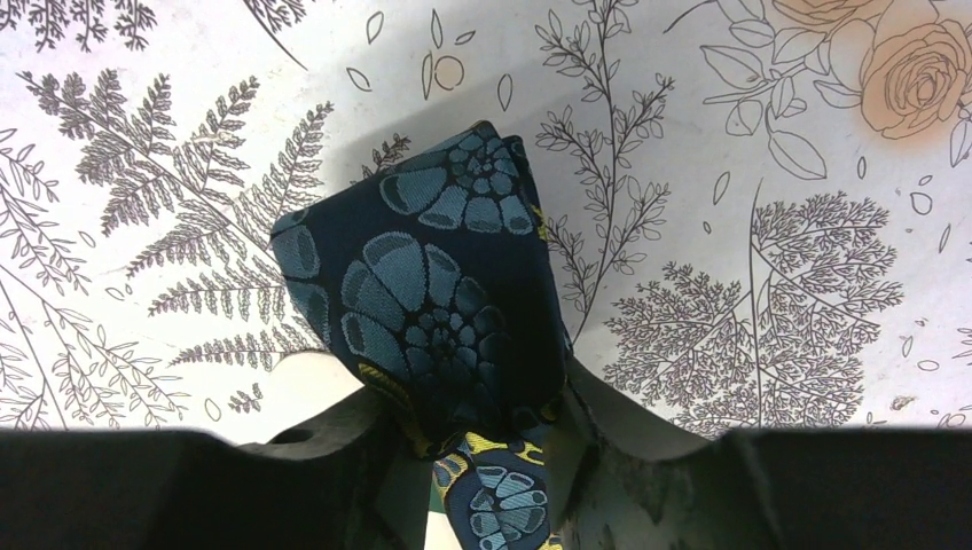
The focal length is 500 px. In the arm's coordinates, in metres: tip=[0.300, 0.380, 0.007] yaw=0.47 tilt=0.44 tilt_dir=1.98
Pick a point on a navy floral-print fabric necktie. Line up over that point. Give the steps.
Navy floral-print fabric necktie: pixel (413, 258)
Where the gripper would land: (488, 339)
Gap right in the image ≈ -0.014 m
Gap up in the image ≈ 0.045 m
Image right, in the arm's axes = (cos(yaw), sin(yaw)) = (cos(0.47), sin(0.47)) = (0.892, 0.453)
Image up, in the arm's axes = (-sin(yaw), cos(yaw)) = (-0.453, 0.892)
Move = gap right · image right + gap up · image up = -0.014 · (0.892, 0.453) + 0.045 · (-0.453, 0.892) = (-0.033, 0.034) m
Target = tip + move = (0.300, 0.380) + (-0.033, 0.034) = (0.267, 0.414) m
Distance to move = √((-0.033)² + 0.034²) = 0.047 m
Lined up before moving (within 0.02 m)? 0.047 ≥ 0.02, so no
